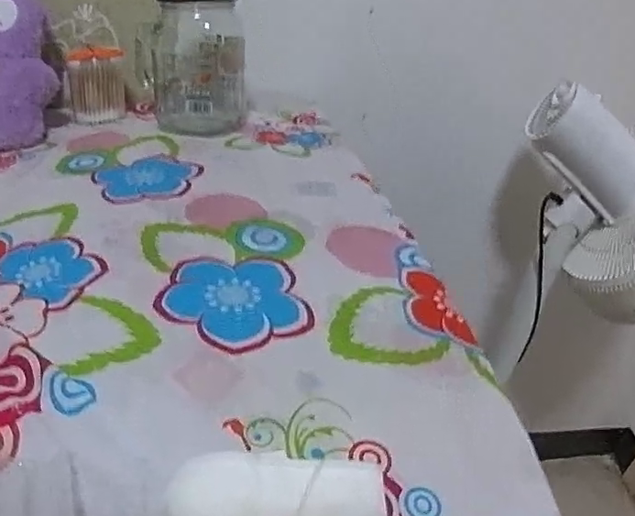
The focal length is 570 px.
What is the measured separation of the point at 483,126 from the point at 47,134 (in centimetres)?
52.7

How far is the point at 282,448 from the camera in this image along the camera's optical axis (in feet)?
0.69

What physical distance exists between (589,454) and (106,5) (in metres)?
1.31

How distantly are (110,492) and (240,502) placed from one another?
5.8cm

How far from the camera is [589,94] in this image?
1.850 feet

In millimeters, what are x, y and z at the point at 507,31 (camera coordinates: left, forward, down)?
(-254, 661, -299)

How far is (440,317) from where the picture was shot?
0.30 metres

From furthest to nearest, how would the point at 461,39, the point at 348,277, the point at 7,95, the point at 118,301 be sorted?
the point at 461,39, the point at 7,95, the point at 348,277, the point at 118,301

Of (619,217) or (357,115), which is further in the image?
(357,115)

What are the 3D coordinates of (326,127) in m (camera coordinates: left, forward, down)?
(-0.014, 0.563, -0.131)

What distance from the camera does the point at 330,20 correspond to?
24.42 inches

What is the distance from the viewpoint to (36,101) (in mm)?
476

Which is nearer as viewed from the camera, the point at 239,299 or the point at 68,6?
the point at 239,299

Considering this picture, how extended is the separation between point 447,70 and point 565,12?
0.20 metres

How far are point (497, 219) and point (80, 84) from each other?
57.4 centimetres

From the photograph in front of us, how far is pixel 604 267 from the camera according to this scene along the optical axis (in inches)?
23.54

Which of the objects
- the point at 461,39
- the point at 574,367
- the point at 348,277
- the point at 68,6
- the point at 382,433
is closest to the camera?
the point at 382,433

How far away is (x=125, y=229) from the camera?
13.52 inches

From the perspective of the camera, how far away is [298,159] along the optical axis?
47.6 centimetres

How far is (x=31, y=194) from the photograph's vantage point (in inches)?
15.18

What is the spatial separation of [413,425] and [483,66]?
0.58 metres

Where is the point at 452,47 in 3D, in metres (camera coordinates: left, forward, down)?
(-0.177, 0.661, -0.267)

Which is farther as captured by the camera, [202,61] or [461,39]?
[461,39]
